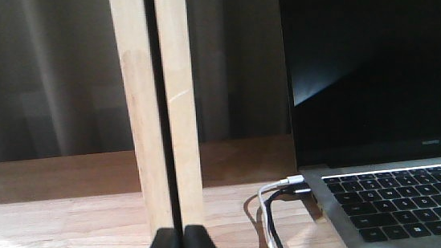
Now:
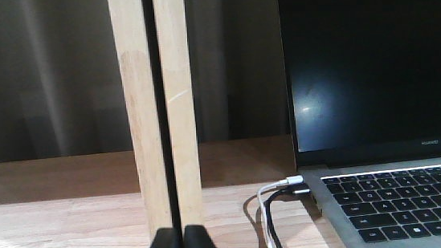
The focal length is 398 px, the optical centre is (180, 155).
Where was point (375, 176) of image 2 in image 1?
[376, 176]
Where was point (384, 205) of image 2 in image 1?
[384, 205]
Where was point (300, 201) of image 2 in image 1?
[300, 201]
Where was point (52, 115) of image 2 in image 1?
[53, 115]
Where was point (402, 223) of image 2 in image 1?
[403, 223]
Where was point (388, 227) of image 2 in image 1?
[389, 227]
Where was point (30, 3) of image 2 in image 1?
[31, 3]
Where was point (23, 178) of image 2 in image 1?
[24, 178]
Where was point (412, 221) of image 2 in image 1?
[413, 220]
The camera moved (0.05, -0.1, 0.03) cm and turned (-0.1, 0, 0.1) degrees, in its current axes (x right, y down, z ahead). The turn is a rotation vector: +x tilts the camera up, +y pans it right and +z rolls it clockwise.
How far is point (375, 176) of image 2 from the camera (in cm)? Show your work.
Same point in image 1: (376, 176)
Lens distortion: small
With the camera's turn undone = (376, 176) rotated by (0.1, 0, -0.1) degrees = (376, 175)
Disparity in x = 376 - 375 = 1 px, too small to triangulate
Depth by eye ≈ 43.1 cm
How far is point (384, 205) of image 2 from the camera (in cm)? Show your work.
Same point in image 1: (384, 205)
Lens distortion: small
With the camera's turn undone = (384, 205) rotated by (0.1, 0, -0.1) degrees = (384, 204)
Disparity in y = 204 - 205 = -1 px, too small to triangulate
Depth by eye ≈ 38.3 cm
